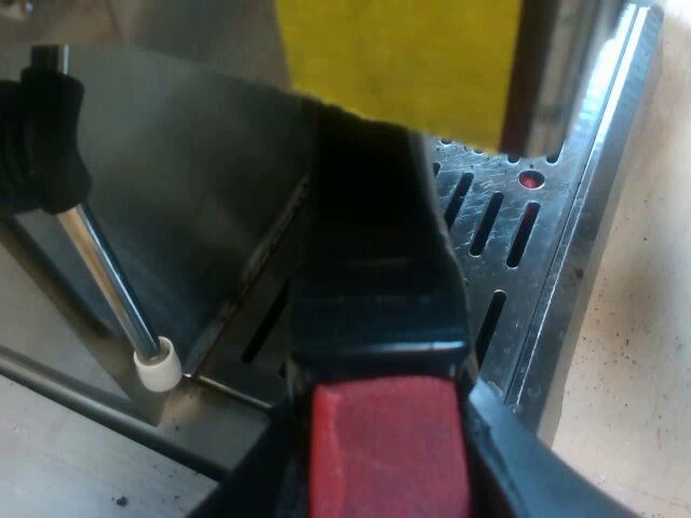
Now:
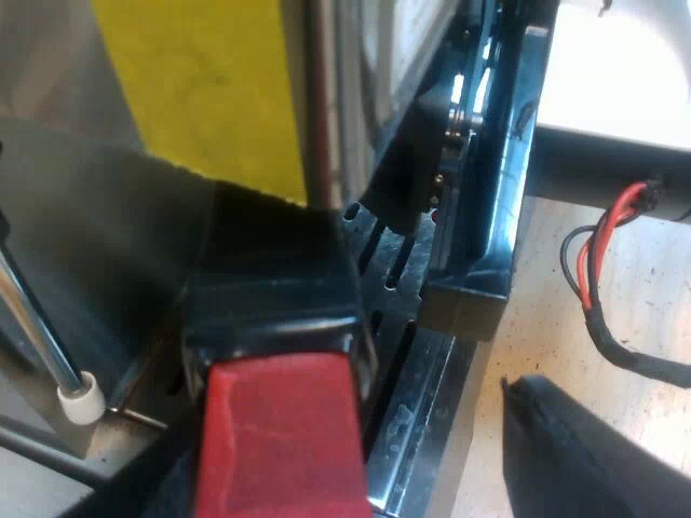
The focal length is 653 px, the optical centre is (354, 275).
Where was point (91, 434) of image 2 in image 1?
[164, 400]
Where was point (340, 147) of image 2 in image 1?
[563, 74]
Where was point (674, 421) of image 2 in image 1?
out of view
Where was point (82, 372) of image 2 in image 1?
[160, 338]
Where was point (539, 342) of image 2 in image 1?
[630, 316]
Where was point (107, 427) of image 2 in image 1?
[180, 394]
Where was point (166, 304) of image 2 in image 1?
[239, 267]
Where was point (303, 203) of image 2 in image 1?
[493, 150]
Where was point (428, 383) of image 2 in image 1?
[518, 358]
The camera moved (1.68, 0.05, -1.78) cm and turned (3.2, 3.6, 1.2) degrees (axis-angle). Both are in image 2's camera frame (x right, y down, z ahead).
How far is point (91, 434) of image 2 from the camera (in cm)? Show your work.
In image 1: (164, 400)
Lens distortion: small
With the camera's turn undone = (164, 400) rotated by (-3.2, -3.6, -1.2) degrees = (119, 446)
Disparity in x = 119 - 91 = 28 px
Pixels from centre = 119 - 354 = -235 px
Depth = (focal length * move right - pixels from centre * move ahead) / disparity = (653 * 1.68 - (-235) * (-1.78)) / 28 = (1097.04 - 418.3) / 28 = 678.74 / 28 = 24.2 cm
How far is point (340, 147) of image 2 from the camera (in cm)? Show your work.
In image 1: (563, 74)
Lens distortion: small
With the camera's turn undone = (563, 74) rotated by (-3.2, -3.6, -1.2) degrees = (512, 113)
Disparity in x = 512 - 340 = 172 px
Pixels from centre = 512 - 354 = 158 px
Depth = (focal length * move right - pixels from centre * move ahead) / disparity = (653 * 1.68 - 158 * (-1.78)) / 172 = (1097.04 - (-281.24)) / 172 = 1378.28 / 172 = 8.0 cm
